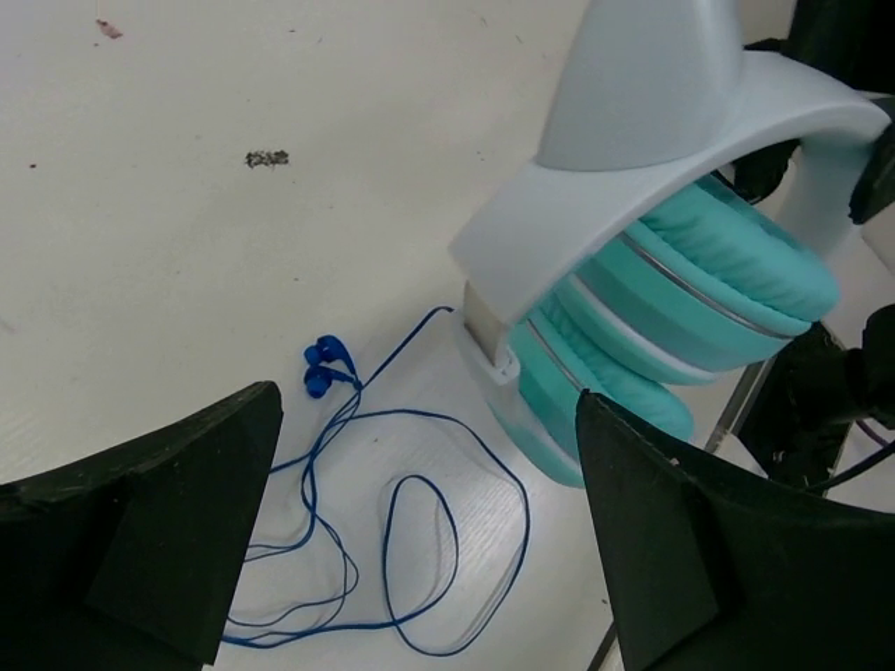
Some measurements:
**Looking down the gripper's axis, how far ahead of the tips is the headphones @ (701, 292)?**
Approx. 16 millimeters.

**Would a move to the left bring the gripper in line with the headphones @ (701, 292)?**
nope

